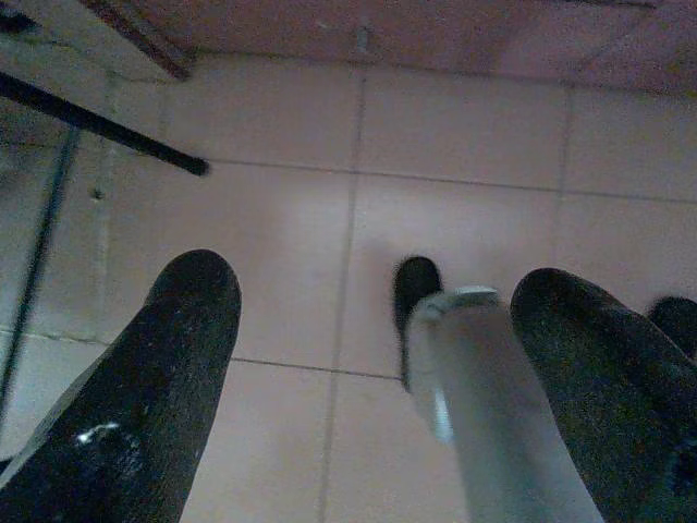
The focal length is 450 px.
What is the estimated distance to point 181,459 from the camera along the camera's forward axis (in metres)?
0.07

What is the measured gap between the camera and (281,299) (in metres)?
0.64

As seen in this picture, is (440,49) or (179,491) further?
(440,49)

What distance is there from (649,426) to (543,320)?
0.104 ft

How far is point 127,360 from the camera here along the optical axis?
0.204 feet

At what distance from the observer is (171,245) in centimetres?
63.8

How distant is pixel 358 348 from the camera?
63.9 centimetres

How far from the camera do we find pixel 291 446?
65.4cm

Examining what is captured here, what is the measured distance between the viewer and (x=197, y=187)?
632 mm

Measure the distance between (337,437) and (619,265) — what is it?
18.63 inches

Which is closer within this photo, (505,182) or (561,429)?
(561,429)

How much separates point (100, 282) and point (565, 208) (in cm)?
68.1

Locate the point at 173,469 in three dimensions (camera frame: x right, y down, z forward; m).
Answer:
(-0.027, 0.031, 0.065)

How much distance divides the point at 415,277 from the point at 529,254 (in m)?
0.17

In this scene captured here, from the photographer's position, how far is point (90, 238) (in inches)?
25.22

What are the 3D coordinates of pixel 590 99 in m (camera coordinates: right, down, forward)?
(0.324, -0.223, 0.600)

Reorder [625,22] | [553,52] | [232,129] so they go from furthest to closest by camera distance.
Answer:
1. [232,129]
2. [553,52]
3. [625,22]

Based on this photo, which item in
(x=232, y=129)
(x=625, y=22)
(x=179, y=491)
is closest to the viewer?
(x=179, y=491)

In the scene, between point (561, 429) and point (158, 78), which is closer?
point (561, 429)

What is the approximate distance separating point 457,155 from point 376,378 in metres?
0.34

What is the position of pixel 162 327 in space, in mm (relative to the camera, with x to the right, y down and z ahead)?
(-31, 10, 69)

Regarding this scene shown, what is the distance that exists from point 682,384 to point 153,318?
0.08 meters

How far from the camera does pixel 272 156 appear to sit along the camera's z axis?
62.6 centimetres
